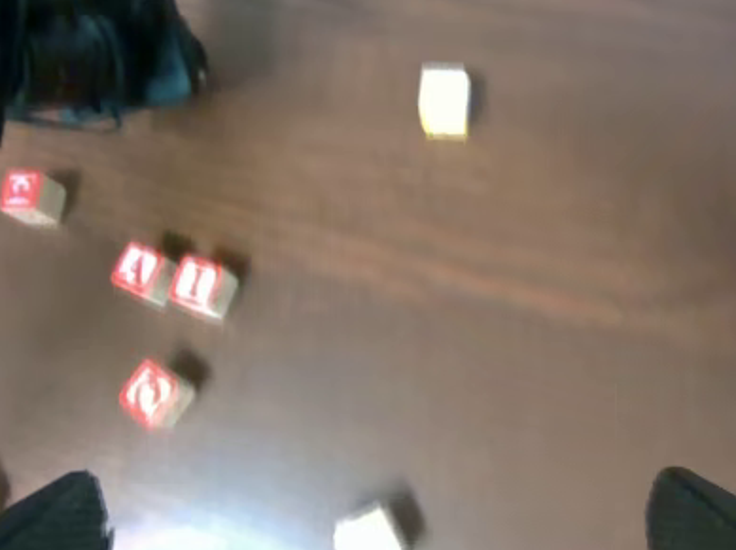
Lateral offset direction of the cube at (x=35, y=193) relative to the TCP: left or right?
Going by the photo, left.
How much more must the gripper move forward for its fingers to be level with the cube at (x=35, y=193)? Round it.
36 cm more.
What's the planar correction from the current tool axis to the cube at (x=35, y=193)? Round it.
Move the gripper 24 cm to the left and 5 cm down.
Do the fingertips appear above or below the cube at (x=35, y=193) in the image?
The fingertips appear below the cube at (x=35, y=193) in the image.
